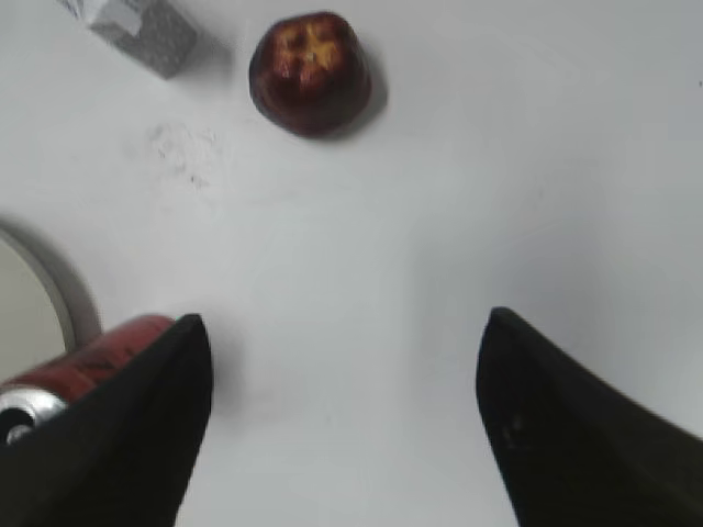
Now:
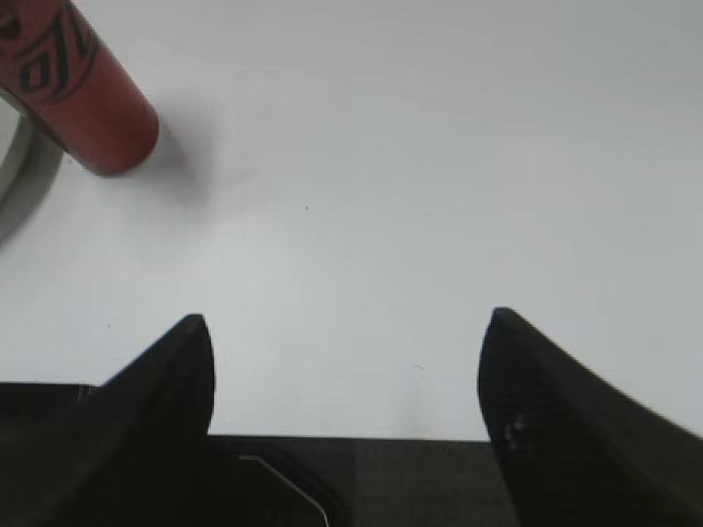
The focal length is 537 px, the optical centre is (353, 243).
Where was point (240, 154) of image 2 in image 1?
[271, 386]
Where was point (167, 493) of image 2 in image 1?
on the gripper
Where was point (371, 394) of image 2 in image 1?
out of view
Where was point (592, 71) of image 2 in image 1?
[588, 314]
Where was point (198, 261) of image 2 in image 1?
[243, 478]
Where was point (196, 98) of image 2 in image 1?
[228, 334]
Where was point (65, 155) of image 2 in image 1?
hidden
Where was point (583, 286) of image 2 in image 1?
hidden
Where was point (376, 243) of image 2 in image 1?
[390, 464]
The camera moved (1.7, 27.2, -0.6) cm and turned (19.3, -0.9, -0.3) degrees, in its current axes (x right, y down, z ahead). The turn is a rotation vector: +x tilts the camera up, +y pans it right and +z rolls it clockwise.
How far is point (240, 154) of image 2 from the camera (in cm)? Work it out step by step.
In image 1: (271, 386)
Lens distortion: small
With the camera's turn undone = (271, 386) rotated by (-19.3, 0.9, 0.3) degrees = (265, 607)
Parallax in y = 607 - 154 = 453 px
Pixels from centre = 607 - 243 = 364 px
Depth = (focal length · move down - pixels from centre · move ahead) / parallax = (537 · 27.2 - 364 · (-0.6)) / 453 = (14606.4 - (-218.4)) / 453 = 14824.8 / 453 = 32.7 cm
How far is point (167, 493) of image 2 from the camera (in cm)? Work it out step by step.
In image 1: it moves with the camera, so can't triangulate
Depth ≈ 9.5 cm
